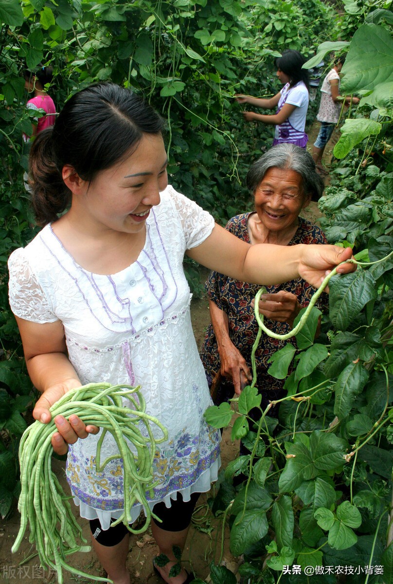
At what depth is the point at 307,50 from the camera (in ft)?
21.5

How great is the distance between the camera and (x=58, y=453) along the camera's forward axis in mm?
1084

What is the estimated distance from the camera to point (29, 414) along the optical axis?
2545mm

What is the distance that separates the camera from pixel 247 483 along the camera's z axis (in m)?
1.35

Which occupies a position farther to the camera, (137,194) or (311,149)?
(311,149)

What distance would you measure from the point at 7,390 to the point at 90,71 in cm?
175

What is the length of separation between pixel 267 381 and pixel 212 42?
1932mm

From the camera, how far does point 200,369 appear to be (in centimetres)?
160

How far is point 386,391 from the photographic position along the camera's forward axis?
1.15 metres

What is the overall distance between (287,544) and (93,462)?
64 centimetres

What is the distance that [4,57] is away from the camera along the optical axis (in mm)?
1960

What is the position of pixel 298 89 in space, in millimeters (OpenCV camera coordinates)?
(989, -1967, 4426)

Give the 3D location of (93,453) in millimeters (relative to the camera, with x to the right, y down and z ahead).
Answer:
(-325, 511, 1441)

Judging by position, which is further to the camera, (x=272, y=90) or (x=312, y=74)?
(x=312, y=74)

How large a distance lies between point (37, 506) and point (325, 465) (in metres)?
0.70

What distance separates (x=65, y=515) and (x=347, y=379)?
770 millimetres

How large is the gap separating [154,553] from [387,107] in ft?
7.19

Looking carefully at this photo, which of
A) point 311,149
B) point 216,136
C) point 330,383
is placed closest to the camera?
point 330,383

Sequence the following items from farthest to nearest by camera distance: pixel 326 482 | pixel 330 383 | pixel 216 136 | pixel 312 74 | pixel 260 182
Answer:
pixel 312 74, pixel 216 136, pixel 260 182, pixel 330 383, pixel 326 482

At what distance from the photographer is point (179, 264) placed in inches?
57.1

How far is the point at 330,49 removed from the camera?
3.16 ft

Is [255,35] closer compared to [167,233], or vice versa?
[167,233]

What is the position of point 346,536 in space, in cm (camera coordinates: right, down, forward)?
(34, 55, 103)
